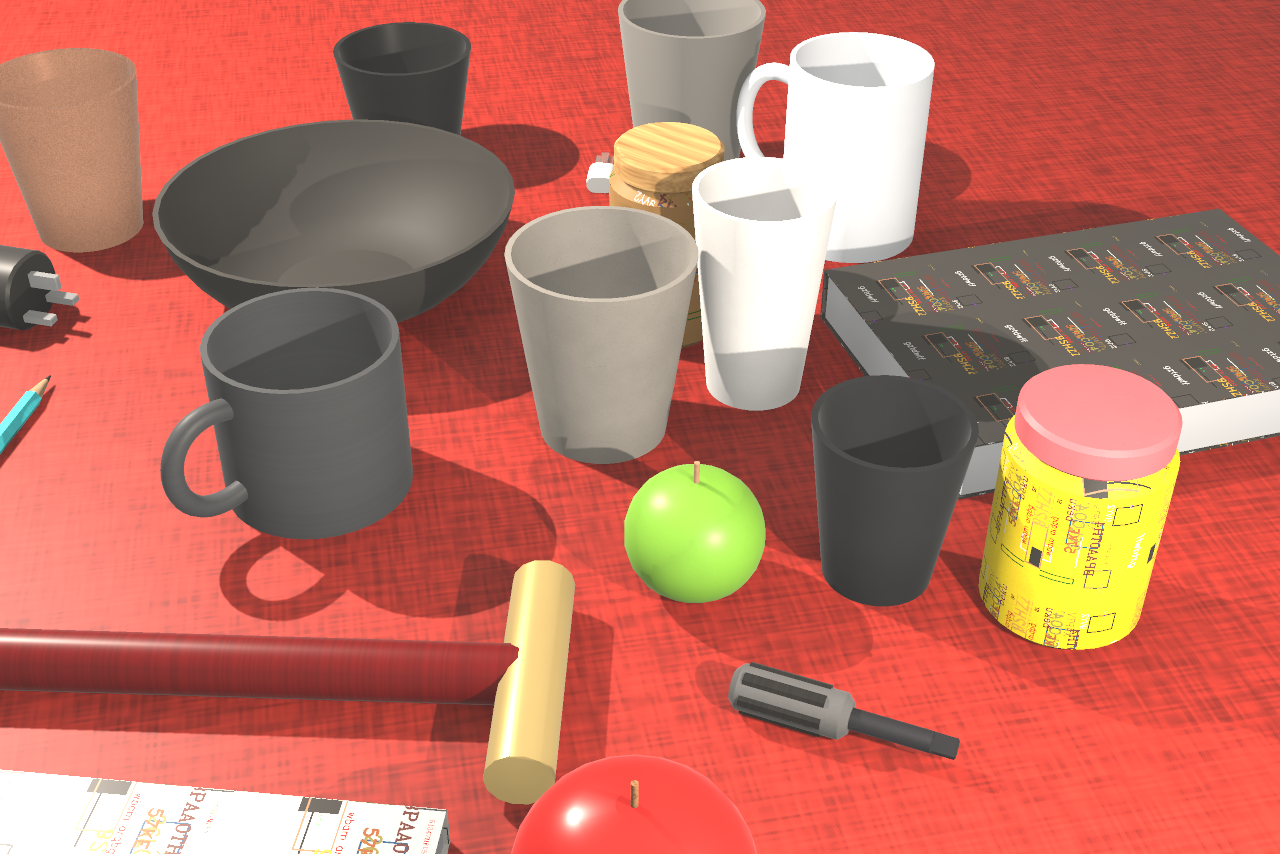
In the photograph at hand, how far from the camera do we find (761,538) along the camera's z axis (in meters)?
0.665

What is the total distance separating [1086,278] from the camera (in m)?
0.849

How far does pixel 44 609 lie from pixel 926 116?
53.9 centimetres

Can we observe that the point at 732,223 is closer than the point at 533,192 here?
Yes

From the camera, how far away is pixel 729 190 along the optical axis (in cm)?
78.3

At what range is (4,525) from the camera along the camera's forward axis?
28.42 inches

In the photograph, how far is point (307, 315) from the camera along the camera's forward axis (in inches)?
29.29

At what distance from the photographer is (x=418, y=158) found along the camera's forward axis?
934 millimetres

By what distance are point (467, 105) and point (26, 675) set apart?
58.9cm

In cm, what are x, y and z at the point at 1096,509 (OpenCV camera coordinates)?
(17.8, 3.2, 60.8)

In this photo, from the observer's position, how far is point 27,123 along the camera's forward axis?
0.866 metres

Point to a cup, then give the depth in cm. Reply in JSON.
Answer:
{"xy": [759, 274], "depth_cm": 74.4}

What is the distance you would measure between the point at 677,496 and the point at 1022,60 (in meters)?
0.656

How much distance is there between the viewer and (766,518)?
730 millimetres

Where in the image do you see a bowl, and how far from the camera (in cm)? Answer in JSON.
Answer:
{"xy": [337, 213], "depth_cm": 93.6}

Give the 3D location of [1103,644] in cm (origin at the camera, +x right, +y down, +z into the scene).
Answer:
(19.4, 9.1, 65.3)

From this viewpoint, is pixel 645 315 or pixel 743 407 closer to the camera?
pixel 645 315

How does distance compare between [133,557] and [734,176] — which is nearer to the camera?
[133,557]

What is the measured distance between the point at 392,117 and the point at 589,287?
260mm
